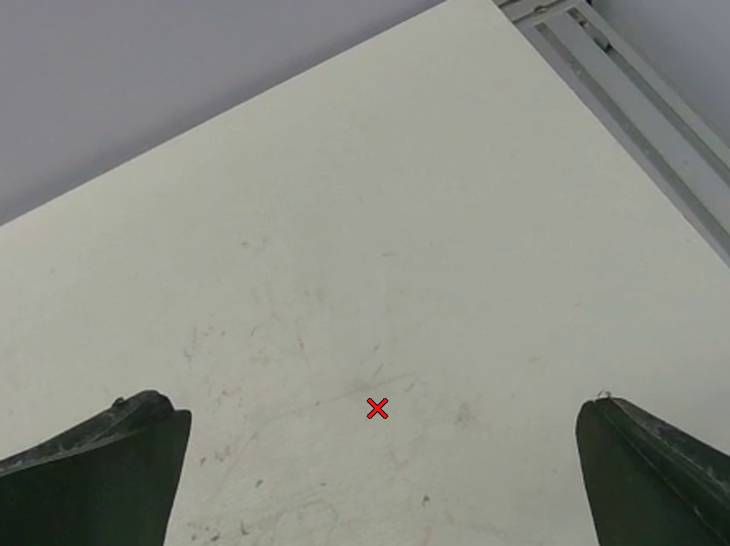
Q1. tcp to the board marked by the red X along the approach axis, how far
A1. The board marked by the red X is 0.162 meters ahead.

